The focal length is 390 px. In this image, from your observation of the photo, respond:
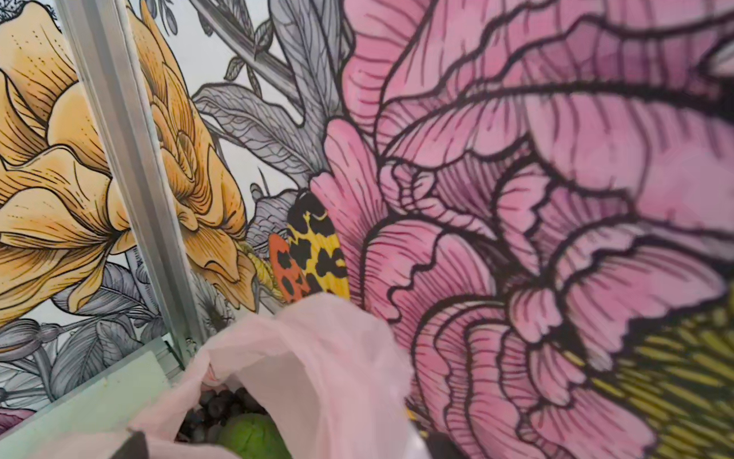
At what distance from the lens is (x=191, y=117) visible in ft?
0.758

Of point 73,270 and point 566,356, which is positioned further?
point 73,270

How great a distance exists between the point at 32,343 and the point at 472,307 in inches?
16.03

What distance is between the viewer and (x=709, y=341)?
0.322ft

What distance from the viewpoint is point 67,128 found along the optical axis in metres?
0.263

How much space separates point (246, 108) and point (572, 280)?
0.148 metres

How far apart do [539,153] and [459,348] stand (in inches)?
2.96

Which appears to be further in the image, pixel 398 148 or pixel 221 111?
pixel 221 111

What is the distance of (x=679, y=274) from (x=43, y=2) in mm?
340

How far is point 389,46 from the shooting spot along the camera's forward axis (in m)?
0.117

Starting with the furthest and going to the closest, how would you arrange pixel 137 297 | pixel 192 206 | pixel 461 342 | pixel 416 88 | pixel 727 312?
pixel 137 297 > pixel 192 206 > pixel 461 342 > pixel 416 88 > pixel 727 312

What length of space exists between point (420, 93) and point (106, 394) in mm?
429

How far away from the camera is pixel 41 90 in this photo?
239mm

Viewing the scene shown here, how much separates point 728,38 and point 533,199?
0.042 metres

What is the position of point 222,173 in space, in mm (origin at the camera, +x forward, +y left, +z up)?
(232, 93, 33)

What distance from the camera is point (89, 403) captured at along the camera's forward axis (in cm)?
35.1

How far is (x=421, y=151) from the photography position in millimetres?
126

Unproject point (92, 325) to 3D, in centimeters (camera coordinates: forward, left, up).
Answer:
(35.9, 29.3, -9.7)

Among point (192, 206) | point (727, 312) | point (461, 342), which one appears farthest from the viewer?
point (192, 206)

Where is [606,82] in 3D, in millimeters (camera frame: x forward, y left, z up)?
(90, -46, 27)

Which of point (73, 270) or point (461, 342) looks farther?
point (73, 270)

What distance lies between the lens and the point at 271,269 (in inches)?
9.41

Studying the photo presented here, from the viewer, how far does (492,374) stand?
0.144m
